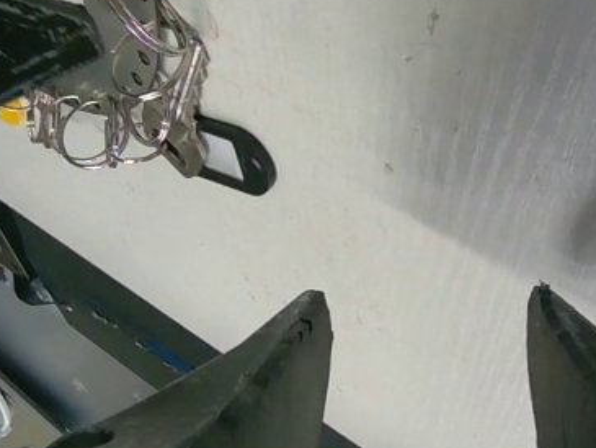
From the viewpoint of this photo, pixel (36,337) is 62.2 cm away.
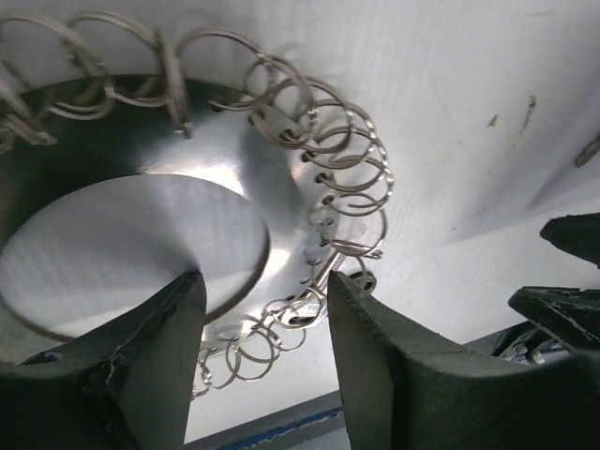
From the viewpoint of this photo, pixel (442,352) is 7.7 cm away.
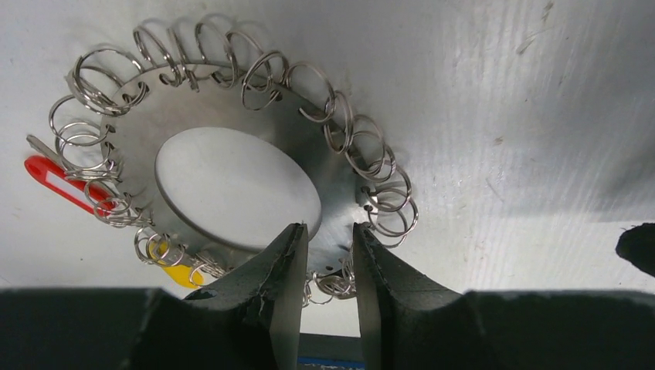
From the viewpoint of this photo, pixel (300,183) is 13.6 cm away.
